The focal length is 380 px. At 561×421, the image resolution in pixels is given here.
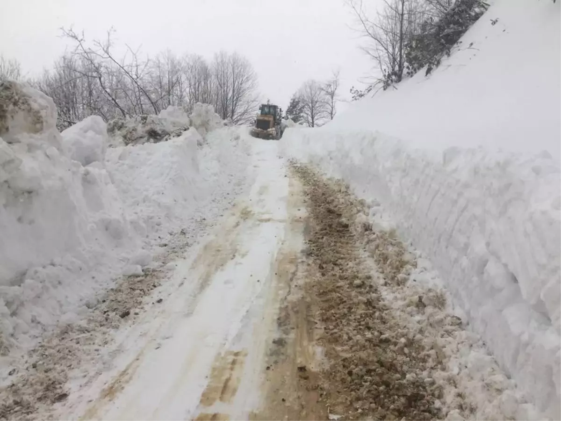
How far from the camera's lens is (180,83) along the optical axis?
157 ft

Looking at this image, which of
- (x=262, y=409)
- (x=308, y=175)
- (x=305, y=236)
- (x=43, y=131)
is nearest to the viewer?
(x=262, y=409)

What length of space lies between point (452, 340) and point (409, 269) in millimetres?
1530

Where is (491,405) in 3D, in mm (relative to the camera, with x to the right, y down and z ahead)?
(1671, 1545, 2980)

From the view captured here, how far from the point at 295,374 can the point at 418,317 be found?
1590 mm

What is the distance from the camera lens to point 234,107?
54594mm

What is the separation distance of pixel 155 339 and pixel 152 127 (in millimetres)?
10575

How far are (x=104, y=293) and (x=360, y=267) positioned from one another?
370 centimetres

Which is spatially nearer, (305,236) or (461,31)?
(305,236)

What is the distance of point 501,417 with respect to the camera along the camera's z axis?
113 inches

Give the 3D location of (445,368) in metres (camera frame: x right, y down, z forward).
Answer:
(1.57, 1.51, 3.59)

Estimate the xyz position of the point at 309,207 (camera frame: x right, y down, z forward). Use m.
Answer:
(0.70, -0.07, 8.98)

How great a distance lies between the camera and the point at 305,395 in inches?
137

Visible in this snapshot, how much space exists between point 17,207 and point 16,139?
3.80 ft

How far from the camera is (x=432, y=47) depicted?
15055mm

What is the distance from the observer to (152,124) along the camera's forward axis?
1357 cm

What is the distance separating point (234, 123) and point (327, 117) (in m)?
16.3

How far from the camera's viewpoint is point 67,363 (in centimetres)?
382

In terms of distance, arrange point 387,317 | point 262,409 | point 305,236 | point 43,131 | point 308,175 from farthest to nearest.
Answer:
point 308,175 > point 305,236 > point 43,131 > point 387,317 > point 262,409

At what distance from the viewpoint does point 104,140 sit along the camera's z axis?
779 centimetres

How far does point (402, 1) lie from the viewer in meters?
16.5

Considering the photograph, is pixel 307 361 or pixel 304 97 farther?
pixel 304 97

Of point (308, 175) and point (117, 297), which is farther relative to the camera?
point (308, 175)
